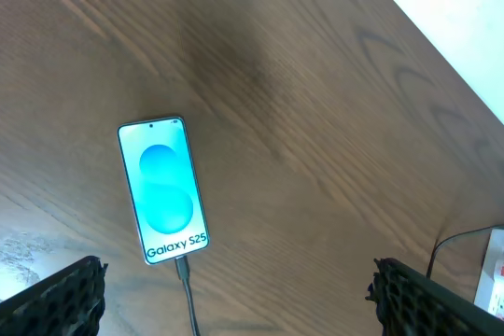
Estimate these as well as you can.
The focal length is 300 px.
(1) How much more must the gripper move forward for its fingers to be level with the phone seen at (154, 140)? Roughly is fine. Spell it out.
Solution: twenty-two centimetres
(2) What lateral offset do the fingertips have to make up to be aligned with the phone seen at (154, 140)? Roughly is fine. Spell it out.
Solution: left by nine centimetres
